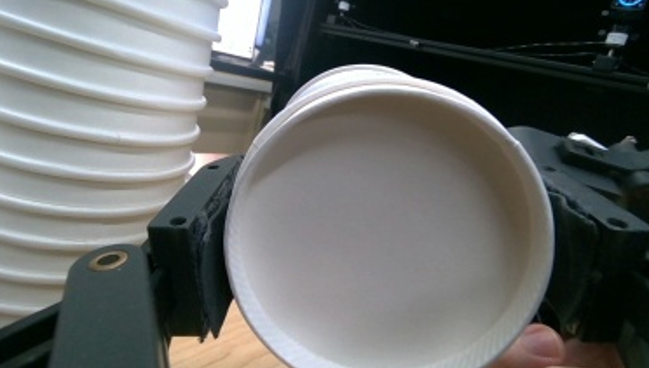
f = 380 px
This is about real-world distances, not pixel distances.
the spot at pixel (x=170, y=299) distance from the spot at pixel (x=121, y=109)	84 mm
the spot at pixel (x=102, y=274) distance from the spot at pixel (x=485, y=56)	1256 mm
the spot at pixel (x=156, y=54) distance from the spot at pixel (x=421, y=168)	103 mm
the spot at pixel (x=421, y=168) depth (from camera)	85 mm
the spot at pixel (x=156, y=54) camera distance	133 mm
